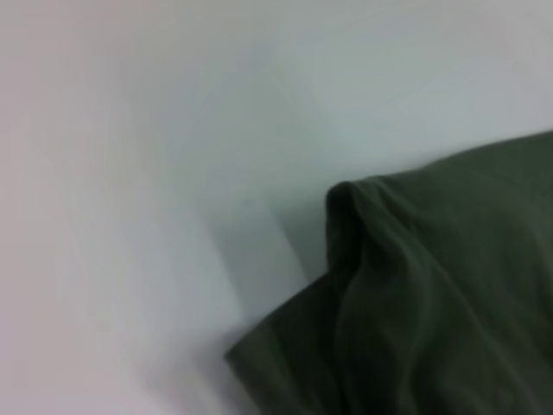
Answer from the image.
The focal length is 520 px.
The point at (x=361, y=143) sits 29 centimeters from the camera.
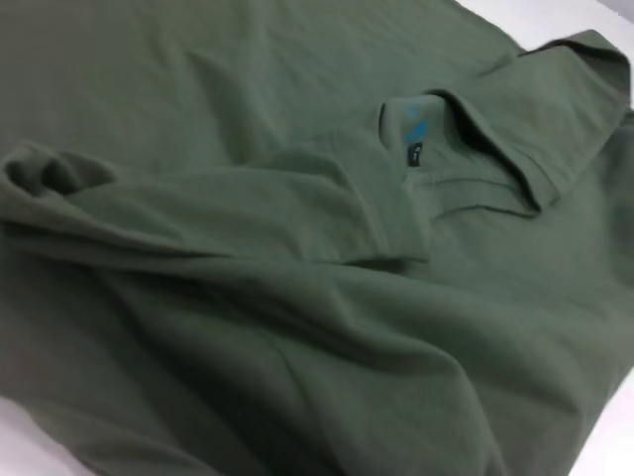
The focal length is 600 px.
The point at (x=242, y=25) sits 39 centimeters from the camera.
